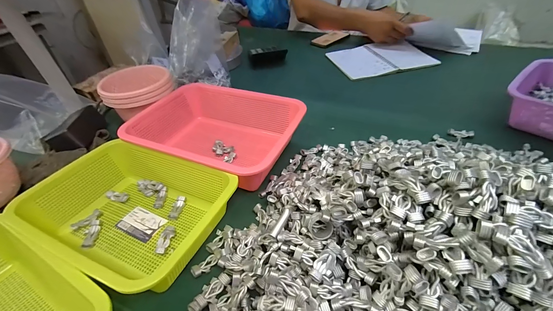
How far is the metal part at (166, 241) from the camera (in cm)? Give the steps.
Edges: (172, 225), (157, 253)
Physical size ≈ 4.5 cm
Apparent size = √((172 − 157)² + (253 − 225)²) = 32 px
Focal length ≈ 260 px
Depth = focal length × physical size / apparent size = 260 × 4.5 / 32 = 36.6 cm
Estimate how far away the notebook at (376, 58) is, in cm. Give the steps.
Edges: (326, 53), (440, 62)
Physical size ≈ 36.0 cm
Apparent size = √((440 − 326)² + (62 − 53)²) = 114 px
Depth = focal length × physical size / apparent size = 260 × 36.0 / 114 = 82.1 cm
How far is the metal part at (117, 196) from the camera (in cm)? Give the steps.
Edges: (105, 194), (128, 198)
Physical size ≈ 4.0 cm
Apparent size = √((128 − 105)² + (198 − 194)²) = 23 px
Depth = focal length × physical size / apparent size = 260 × 4.0 / 23 = 45.2 cm
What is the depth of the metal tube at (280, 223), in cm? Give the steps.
Edges: (289, 208), (273, 237)
Physical size ≈ 4.3 cm
Apparent size = √((289 − 273)² + (237 − 208)²) = 33 px
Depth = focal length × physical size / apparent size = 260 × 4.3 / 33 = 33.9 cm
